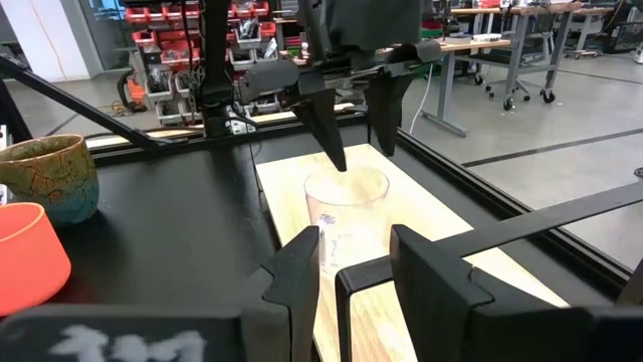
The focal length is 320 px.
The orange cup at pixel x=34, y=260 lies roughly 37.3cm from the fingertips.
